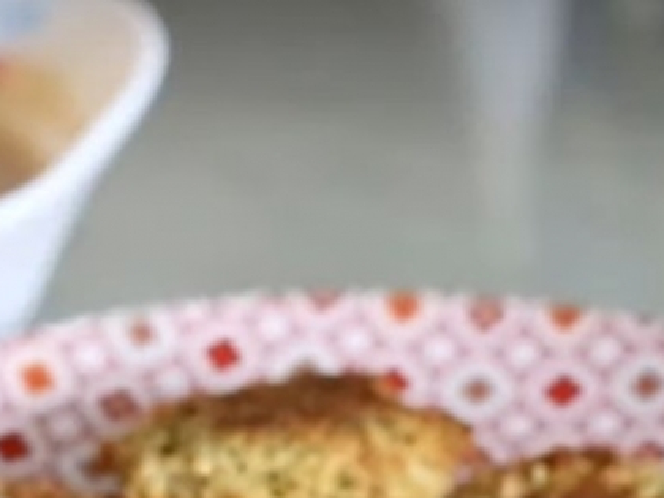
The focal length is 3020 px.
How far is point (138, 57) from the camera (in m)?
0.566
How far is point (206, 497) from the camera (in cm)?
49.8
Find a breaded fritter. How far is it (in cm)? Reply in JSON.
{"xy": [290, 471], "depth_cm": 50.1}
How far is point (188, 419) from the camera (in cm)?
51.5
